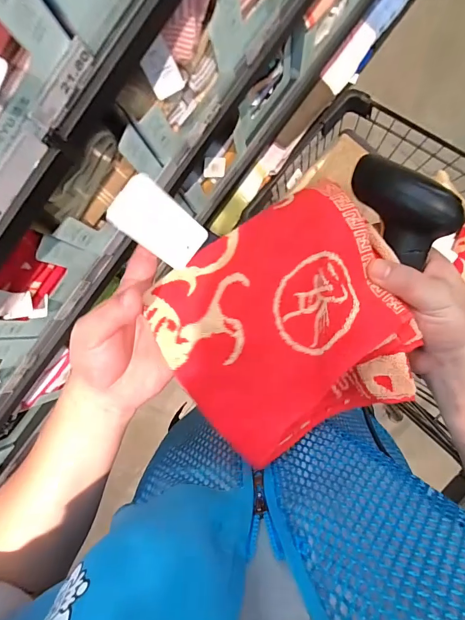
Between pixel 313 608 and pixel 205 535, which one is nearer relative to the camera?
pixel 313 608

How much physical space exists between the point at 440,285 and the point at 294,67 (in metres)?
0.790

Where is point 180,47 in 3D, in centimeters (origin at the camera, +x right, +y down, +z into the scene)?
(-6.5, -34.0, 53.2)

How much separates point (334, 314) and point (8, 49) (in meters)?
0.383

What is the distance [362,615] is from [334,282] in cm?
19.9

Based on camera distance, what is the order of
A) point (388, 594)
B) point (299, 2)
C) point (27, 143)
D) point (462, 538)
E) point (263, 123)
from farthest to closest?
point (263, 123) > point (299, 2) > point (27, 143) > point (462, 538) > point (388, 594)

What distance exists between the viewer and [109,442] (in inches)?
12.67

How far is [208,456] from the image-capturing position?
31.9cm

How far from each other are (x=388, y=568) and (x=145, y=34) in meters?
0.568

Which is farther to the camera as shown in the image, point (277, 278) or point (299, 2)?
point (299, 2)

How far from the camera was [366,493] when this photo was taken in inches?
9.25

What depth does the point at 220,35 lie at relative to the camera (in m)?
0.595

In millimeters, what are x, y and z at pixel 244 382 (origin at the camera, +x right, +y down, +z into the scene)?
(10, 59, 278)

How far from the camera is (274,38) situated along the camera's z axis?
70.1 centimetres

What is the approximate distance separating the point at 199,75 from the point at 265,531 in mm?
636

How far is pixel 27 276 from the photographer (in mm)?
595

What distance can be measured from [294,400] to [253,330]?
6.3 centimetres

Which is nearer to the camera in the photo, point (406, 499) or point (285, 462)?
point (406, 499)

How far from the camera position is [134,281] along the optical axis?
322mm

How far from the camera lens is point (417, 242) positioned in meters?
0.295

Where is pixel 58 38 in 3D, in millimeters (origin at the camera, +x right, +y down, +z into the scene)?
(-164, -253, 391)

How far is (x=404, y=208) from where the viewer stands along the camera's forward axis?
11.65 inches

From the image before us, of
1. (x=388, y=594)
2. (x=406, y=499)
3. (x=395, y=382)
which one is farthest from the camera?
(x=395, y=382)
